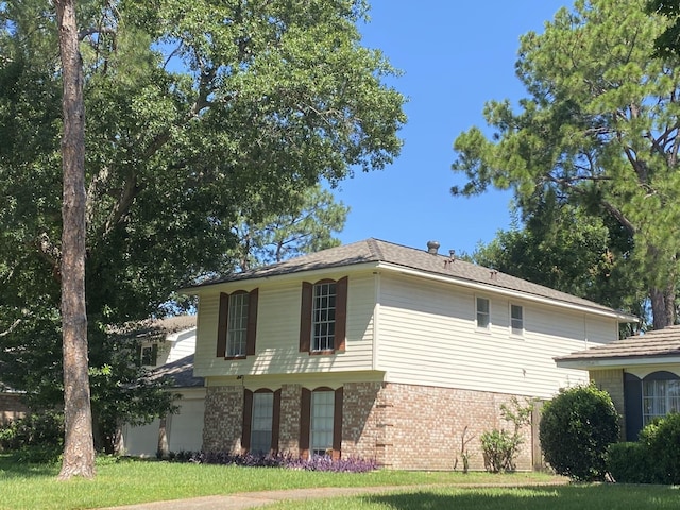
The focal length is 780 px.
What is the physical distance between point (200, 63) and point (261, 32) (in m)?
1.90

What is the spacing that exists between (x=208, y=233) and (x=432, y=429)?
954 cm

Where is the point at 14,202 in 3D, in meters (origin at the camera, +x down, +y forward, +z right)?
(-1.34, 19.97, -8.32)

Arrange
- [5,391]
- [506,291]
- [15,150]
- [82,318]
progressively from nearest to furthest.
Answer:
[82,318], [15,150], [506,291], [5,391]

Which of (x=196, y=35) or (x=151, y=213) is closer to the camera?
(x=196, y=35)

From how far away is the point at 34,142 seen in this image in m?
20.0

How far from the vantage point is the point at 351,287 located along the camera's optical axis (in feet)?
72.1

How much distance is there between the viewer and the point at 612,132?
29281mm

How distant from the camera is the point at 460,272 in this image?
24.1 m

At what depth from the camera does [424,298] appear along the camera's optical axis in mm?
22359

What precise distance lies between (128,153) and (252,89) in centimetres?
416

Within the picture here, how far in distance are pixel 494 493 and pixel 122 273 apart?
46.5 feet

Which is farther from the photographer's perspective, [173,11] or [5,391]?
[5,391]

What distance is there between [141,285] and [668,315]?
789 inches

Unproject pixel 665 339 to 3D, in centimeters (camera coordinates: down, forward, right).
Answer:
(202, 1869, 778)

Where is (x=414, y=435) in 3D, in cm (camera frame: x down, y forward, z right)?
(493, 2139, 205)

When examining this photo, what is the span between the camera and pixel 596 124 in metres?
29.5

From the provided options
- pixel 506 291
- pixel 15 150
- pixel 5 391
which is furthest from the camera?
pixel 5 391

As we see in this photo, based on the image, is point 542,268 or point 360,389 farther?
point 542,268

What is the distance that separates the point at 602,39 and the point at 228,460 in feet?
64.9

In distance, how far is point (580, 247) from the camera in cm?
3778

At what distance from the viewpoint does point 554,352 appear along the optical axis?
25.7 metres

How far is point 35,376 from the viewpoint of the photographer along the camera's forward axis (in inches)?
870
